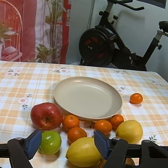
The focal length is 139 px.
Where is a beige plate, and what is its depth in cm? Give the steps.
Pixel: (85, 94)
Edges: (54, 90), (121, 108)
Size in the image = √((121 − 54)² + (108 − 90)²) = 69 px
True size ≈ 19.1 cm
Depth = focal length × true size / size in the image = 139 × 19.1 / 69 = 38.5 cm
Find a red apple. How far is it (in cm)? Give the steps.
Pixel: (46, 116)
Edges: (31, 120), (61, 112)
Size in the image = √((61 − 31)² + (120 − 112)²) = 31 px
True size ≈ 6.5 cm
Depth = focal length × true size / size in the image = 139 × 6.5 / 31 = 29.1 cm
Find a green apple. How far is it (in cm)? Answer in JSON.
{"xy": [50, 142], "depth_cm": 23.5}
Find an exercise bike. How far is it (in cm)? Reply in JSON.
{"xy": [120, 42], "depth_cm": 123.5}
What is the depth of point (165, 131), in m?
0.316
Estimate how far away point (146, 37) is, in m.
1.227
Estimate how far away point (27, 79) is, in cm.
46.9
